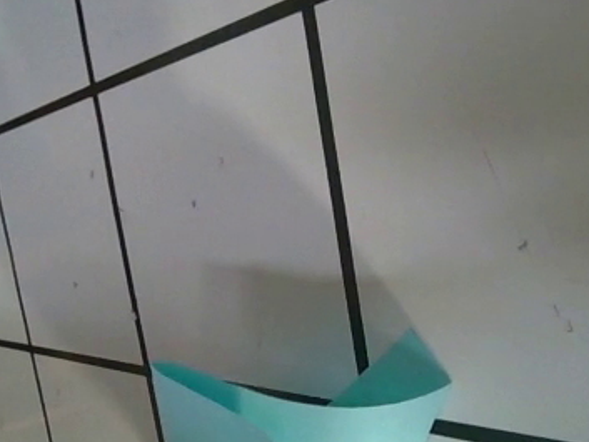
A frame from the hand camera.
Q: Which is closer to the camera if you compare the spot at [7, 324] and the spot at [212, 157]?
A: the spot at [212, 157]
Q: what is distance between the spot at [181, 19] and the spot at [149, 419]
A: roughly 140 mm
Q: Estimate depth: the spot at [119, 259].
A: roughly 231 mm
